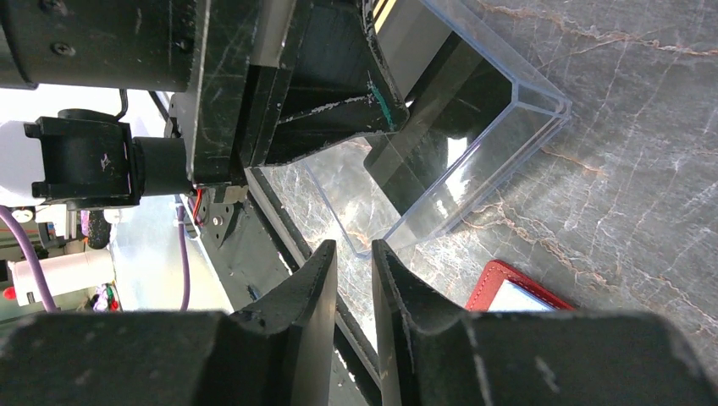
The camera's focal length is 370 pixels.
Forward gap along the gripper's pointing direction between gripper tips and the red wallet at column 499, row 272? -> 0.5 cm
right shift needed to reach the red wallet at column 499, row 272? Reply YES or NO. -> YES
